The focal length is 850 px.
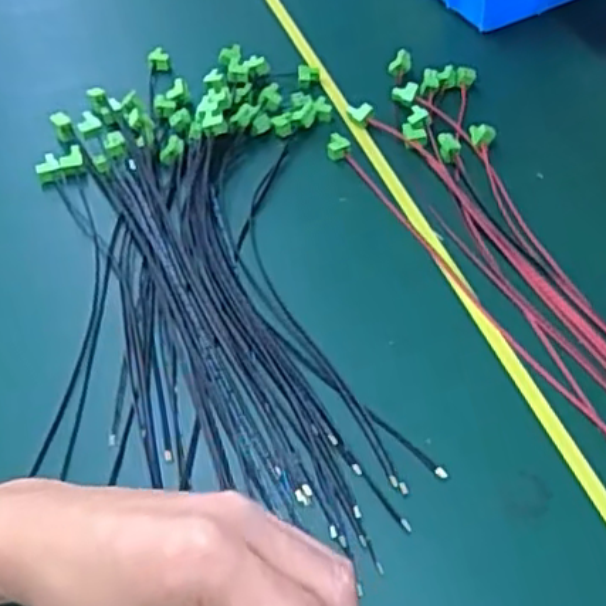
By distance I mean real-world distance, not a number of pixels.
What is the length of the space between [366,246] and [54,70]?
12.04 inches

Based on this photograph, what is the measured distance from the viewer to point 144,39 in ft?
2.29

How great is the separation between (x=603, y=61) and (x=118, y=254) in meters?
0.43

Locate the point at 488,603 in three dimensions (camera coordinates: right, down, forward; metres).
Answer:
(0.092, 0.149, 0.418)

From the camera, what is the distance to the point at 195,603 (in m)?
0.32

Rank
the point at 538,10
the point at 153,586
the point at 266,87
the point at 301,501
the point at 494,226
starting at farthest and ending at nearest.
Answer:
the point at 538,10, the point at 266,87, the point at 494,226, the point at 301,501, the point at 153,586

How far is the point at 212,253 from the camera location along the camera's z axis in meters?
0.56

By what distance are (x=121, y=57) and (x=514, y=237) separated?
34.7 cm

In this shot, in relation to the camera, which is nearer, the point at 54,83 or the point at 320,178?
the point at 320,178

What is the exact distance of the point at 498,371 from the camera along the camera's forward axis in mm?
492

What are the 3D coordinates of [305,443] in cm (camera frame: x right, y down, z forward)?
(0.2, 7.7, 47.3)

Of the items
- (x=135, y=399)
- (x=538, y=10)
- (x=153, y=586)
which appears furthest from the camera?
(x=538, y=10)

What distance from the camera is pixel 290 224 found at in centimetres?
58.1

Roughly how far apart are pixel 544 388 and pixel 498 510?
0.08 m

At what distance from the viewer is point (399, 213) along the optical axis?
1.922ft

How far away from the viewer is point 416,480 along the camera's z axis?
0.46 meters

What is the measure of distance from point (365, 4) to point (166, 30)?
0.23m

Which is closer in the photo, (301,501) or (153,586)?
(153,586)

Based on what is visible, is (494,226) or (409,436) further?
(494,226)

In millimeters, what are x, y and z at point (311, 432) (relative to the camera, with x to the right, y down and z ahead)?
(5, 72, 477)

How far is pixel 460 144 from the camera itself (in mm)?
614

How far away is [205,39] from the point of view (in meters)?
0.70

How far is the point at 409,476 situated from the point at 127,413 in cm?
16.1
